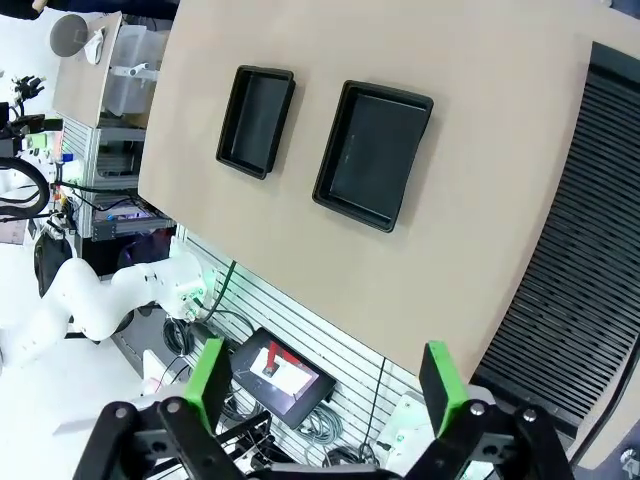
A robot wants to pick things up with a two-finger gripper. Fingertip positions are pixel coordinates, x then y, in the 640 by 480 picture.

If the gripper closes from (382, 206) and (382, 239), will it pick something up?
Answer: Yes

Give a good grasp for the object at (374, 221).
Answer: [[326, 136], [356, 140]]

